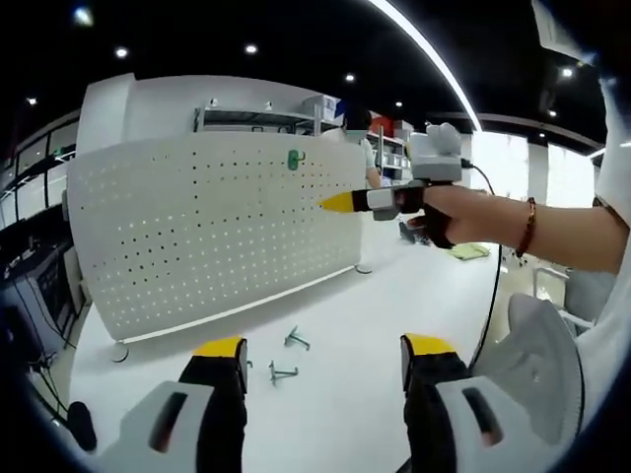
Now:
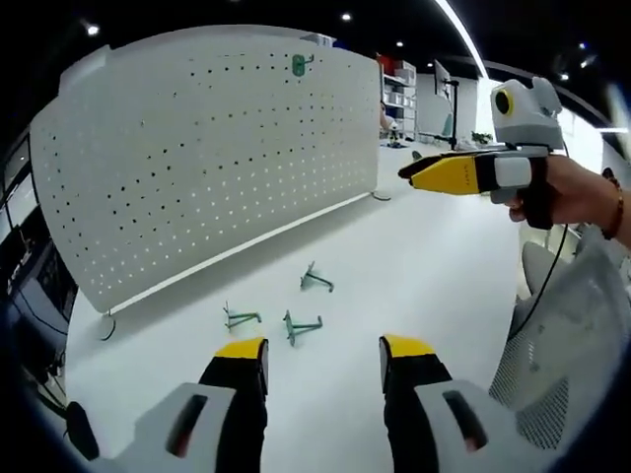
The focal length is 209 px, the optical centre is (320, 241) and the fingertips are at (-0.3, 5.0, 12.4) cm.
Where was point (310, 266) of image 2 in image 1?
[293, 329]
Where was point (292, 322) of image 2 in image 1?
[275, 369]
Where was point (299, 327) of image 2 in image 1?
[279, 373]
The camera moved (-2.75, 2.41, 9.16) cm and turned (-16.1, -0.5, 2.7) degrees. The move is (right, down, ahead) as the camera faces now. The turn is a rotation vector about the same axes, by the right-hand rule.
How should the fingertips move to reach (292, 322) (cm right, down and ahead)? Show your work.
Match in image 1: (275, 369)
Lens distortion: too large to triangulate
Depth by eye ≈ 23.5 cm
Right of the camera ≈ -3.4 cm
Down from the camera ≈ 9.7 cm
From the fingertips = (right, down, depth) − fingertips = (-3.4, 9.7, 23.5) − (-0.3, 5.0, 12.4) = (-3.1, 4.7, 11.1) cm
If I closed now, would that point be between the fingertips? no
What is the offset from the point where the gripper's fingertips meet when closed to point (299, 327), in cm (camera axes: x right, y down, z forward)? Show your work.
Match in image 1: (279, 373)
Lens distortion: too large to triangulate
Depth by eye ≈ 22.5 cm
Right of the camera ≈ -2.5 cm
Down from the camera ≈ 9.9 cm
From the fingertips = (right, down, depth) − fingertips = (-2.5, 9.9, 22.5) − (-0.3, 5.0, 12.4) = (-2.2, 4.9, 10.1) cm
If I closed now, would that point be between the fingertips? no
